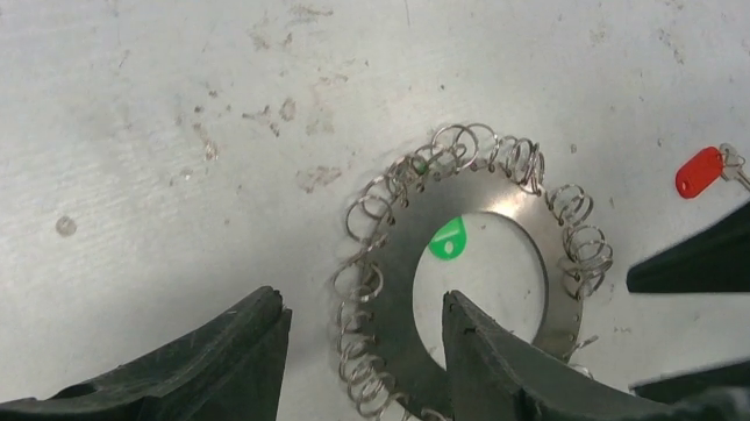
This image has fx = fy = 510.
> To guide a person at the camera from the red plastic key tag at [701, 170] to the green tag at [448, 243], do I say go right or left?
left
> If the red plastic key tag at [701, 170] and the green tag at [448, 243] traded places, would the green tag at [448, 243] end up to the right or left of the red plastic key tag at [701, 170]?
right
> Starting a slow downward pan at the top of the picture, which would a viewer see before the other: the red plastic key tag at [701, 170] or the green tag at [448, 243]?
the red plastic key tag
